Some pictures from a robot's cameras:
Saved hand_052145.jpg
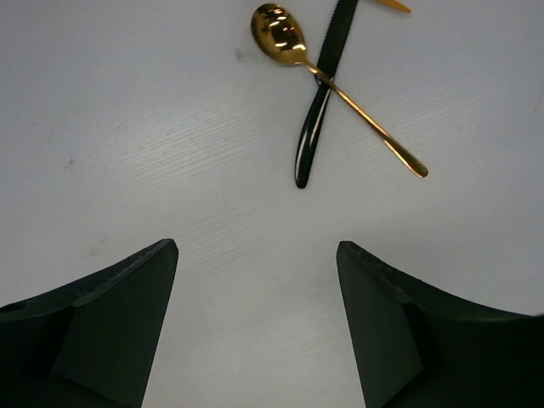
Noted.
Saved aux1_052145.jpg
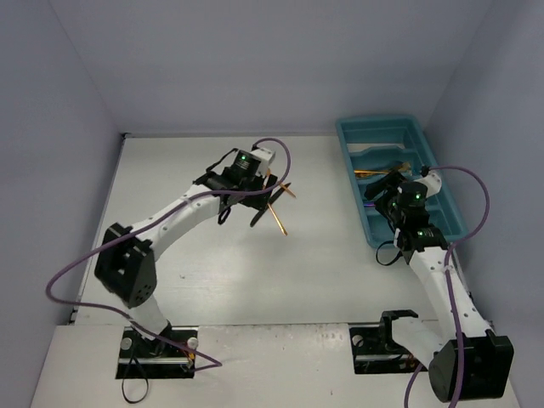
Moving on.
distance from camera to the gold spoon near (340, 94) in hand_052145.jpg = 30.0 cm
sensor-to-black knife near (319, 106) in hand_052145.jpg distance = 30.1 cm
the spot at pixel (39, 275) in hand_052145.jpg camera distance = 32.8 cm
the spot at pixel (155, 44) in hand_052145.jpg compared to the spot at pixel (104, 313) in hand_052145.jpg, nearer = the spot at pixel (104, 313) in hand_052145.jpg
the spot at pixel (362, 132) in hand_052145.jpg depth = 30.4 cm
